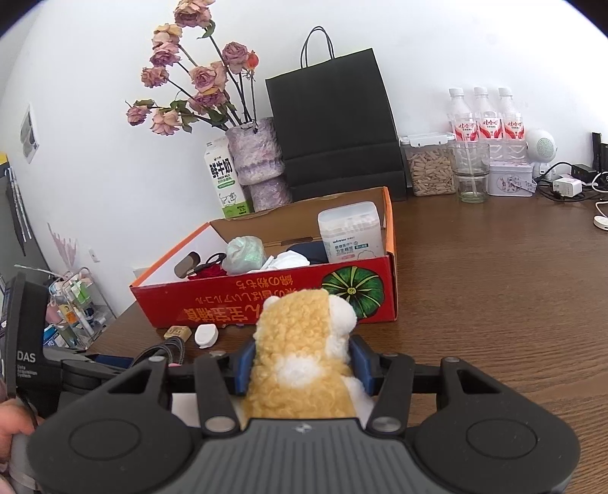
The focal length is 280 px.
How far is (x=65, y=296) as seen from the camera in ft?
4.044

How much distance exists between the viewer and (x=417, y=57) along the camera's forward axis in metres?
0.458

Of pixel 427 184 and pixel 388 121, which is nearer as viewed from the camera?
pixel 388 121

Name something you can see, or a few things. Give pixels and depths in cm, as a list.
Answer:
- plush (304, 361): 10.1 cm

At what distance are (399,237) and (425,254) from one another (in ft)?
0.237

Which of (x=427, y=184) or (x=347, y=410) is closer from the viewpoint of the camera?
(x=347, y=410)

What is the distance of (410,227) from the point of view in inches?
16.79

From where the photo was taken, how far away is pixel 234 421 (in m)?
0.057

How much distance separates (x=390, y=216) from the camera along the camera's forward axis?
11.29 inches

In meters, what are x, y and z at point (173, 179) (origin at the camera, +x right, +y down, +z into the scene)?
(-0.452, -0.328, 0.860)

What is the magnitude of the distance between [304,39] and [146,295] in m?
0.655

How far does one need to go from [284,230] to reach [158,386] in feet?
1.404

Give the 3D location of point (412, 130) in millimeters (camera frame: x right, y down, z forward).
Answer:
(251, -334, 561)

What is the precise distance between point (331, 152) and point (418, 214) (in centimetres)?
22.7

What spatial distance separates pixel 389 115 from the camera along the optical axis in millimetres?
462

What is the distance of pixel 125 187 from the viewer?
953mm

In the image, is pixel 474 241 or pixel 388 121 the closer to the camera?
pixel 474 241

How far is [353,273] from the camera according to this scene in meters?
0.233
